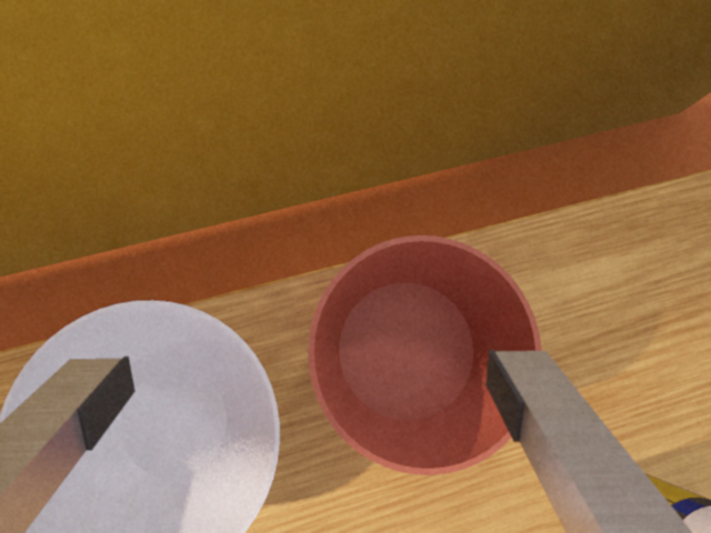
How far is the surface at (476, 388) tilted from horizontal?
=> Approx. 70°.
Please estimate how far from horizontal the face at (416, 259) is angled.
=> Approx. 77°.
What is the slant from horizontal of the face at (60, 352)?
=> Approx. 71°.
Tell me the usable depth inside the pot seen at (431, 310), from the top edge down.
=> Approx. 6.9 centimeters.
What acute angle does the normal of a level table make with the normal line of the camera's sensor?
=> Approx. 10°.
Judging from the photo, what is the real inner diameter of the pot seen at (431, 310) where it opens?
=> Approx. 12.6 centimeters.
